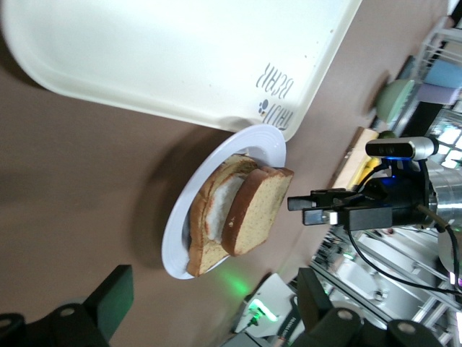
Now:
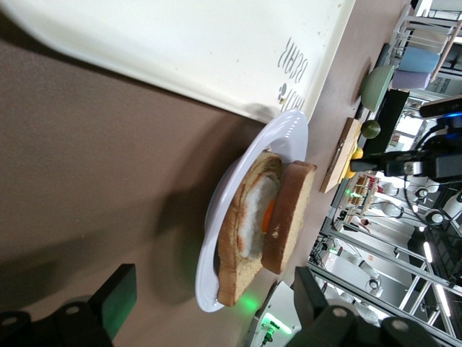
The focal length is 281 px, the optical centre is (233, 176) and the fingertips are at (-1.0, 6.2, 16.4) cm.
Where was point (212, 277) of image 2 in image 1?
[181, 250]
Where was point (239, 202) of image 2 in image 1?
[208, 194]
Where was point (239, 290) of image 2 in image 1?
[204, 266]
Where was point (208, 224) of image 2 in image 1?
[174, 208]
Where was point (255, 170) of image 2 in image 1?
[226, 170]
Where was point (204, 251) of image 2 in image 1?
[169, 227]
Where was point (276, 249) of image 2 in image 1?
[231, 236]
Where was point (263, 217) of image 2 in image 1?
[228, 209]
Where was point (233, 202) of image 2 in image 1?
[202, 194]
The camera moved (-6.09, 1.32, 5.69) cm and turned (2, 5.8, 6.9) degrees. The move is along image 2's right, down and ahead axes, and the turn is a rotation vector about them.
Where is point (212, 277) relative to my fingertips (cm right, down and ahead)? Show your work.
In image 1: (181, 250)
Lens distortion: small
With the camera's turn undone = (181, 250) rotated by (-2, -5.8, -6.9) degrees = (161, 270)
Disparity in x = 161 - 212 = -51 px
Pixels from centre = 161 - 233 = -72 px
Depth = (focal length * move right - pixels from centre * move ahead) / disparity = (281 * (-6.09) - (-72) * 5.69) / (-51) = (-1711.29 - (-409.68)) / (-51) = -1301.61 / (-51) = 25.5 cm
Right of the camera = (x - centre x) * depth / focal length = (212 - 233) * 25.5 / 281 = -1.9 cm
Down from the camera = (y - centre y) * depth / focal length = (277 - 176) * 25.5 / 281 = 9.2 cm
From the fingertips = (right, down, depth) - fingertips = (-1.9, 9.2, 25.5) - (-1.0, 6.2, 16.4) = (-0.9, 3.0, 9.1) cm
Between the fingers? no
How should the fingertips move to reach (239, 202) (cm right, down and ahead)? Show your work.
In image 1: (208, 194)
Lens distortion: small
With the camera's turn undone = (208, 194) rotated by (-2, -5.8, -6.9) degrees = (182, 209)
Disparity in x = 182 - 239 = -57 px
Pixels from centre = 182 - 233 = -51 px
Depth = (focal length * move right - pixels from centre * move ahead) / disparity = (281 * (-6.09) - (-51) * 5.69) / (-57) = (-1711.29 - (-290.19)) / (-57) = -1421.1 / (-57) = 24.9 cm
Right of the camera = (x - centre x) * depth / focal length = (239 - 233) * 24.9 / 281 = 0.5 cm
Down from the camera = (y - centre y) * depth / focal length = (202 - 176) * 24.9 / 281 = 2.3 cm
From the fingertips = (right, down, depth) - fingertips = (0.5, 2.3, 24.9) - (-1.0, 6.2, 16.4) = (1.5, -3.9, 8.5) cm
Between the fingers? no
